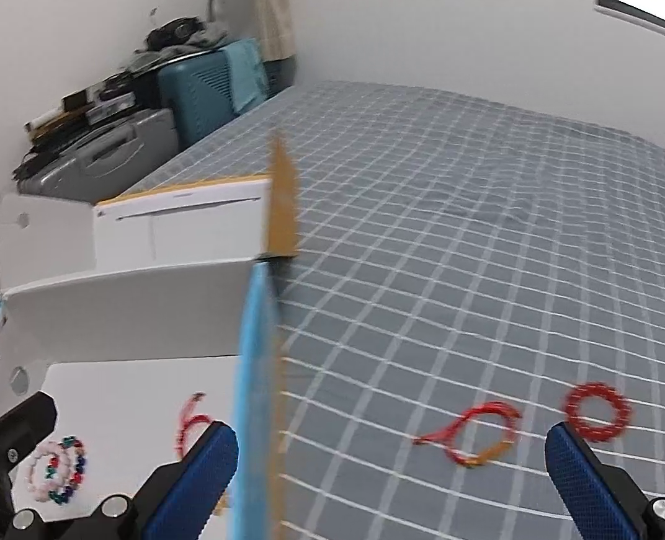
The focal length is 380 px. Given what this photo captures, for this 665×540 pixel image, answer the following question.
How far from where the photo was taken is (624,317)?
397 millimetres

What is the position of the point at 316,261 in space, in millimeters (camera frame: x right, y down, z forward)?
(-23, -12, 525)

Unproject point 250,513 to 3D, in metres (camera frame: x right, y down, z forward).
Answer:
(-0.050, 0.130, 0.176)

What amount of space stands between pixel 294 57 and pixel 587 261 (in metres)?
1.219

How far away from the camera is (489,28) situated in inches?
35.52

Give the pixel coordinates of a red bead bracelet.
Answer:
[597,411]

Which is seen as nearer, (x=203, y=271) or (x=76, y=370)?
(x=203, y=271)

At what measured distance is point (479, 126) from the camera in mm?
914

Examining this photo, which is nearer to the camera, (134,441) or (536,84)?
(134,441)

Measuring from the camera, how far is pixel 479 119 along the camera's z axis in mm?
939

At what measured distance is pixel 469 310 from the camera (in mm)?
429

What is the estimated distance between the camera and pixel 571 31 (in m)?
0.778

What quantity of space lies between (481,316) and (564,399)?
142 millimetres

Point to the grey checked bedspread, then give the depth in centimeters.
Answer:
[510,265], 49.8 centimeters

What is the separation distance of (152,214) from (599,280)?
684 millimetres

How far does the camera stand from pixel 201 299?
0.342 meters

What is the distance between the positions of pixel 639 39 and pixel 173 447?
1.339 m

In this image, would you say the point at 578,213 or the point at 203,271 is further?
the point at 578,213

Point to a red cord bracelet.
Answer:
(476, 436)

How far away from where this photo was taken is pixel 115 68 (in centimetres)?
94.7
